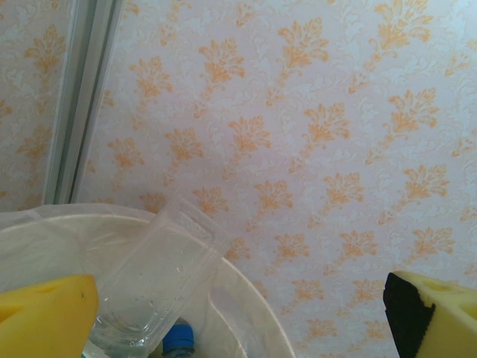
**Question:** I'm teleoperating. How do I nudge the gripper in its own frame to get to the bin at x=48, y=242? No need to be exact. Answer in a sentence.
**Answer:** The fingertips will meet the bin at x=48, y=242 after a gripper-frame move of 15 cm to the left, 7 cm down and 11 cm forward.

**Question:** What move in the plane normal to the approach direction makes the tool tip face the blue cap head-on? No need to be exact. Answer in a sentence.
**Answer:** Shift 6 cm to the left and 19 cm down.

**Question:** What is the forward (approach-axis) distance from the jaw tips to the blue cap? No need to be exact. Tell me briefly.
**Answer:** The blue cap: 12 cm.

